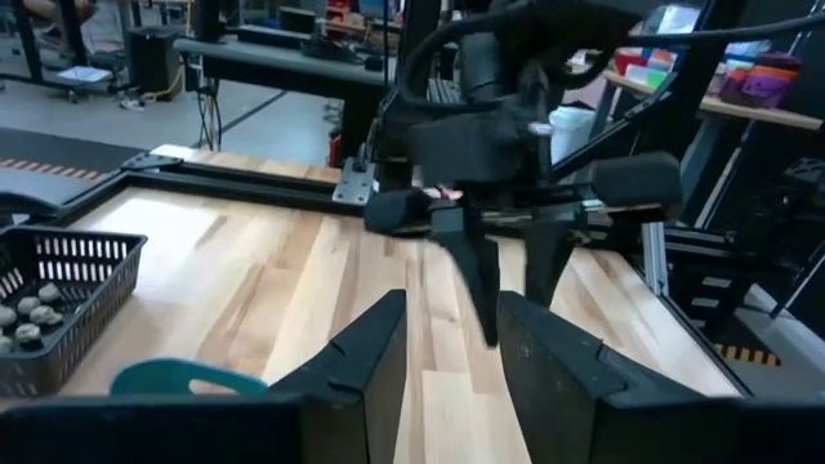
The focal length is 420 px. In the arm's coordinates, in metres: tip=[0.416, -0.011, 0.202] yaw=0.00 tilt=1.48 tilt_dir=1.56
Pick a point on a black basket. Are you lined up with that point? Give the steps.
Black basket: pixel (87, 262)
Spot straight below the gripper: below the image
Gap right in the image ~ -0.291 m
Gap up in the image ~ 0.241 m
Image right, in the arm's axes = (cos(yaw), sin(yaw)) = (cos(0.00), sin(0.00)) = (1.000, 0.000)
Image up, in the arm's axes = (-sin(yaw), cos(yaw)) = (0.000, 1.000)
Move = gap right * image right + gap up * image up = -0.291 * (1.000, 0.000) + 0.241 * (0.000, 1.000) = (-0.291, 0.241) m
Goal = tip + move = (0.416, -0.011) + (-0.291, 0.241) = (0.125, 0.230) m
Distance to move = sqrt((-0.291)**2 + 0.241**2) = 0.378 m
Lined up (within 0.02 m)? 0.378 >= 0.02, so no
